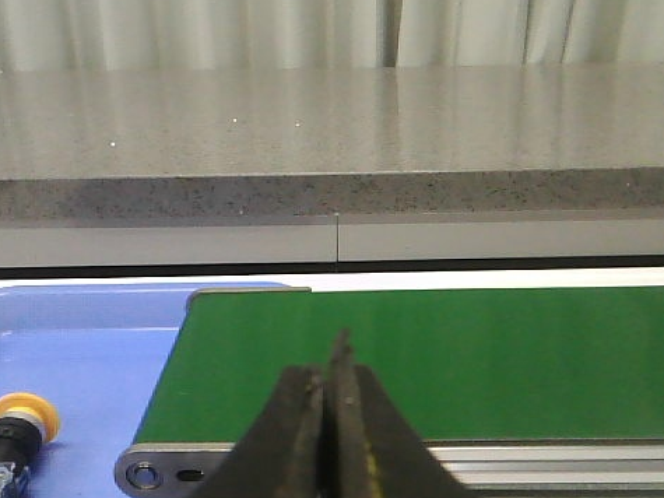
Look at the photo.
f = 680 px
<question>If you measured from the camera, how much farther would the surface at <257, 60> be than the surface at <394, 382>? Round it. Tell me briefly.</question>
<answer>Just about 80 centimeters.</answer>
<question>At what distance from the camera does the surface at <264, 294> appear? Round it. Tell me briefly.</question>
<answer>Somewhere near 44 centimeters.</answer>
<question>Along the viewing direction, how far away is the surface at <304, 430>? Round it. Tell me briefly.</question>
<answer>Its depth is about 9 centimeters.</answer>
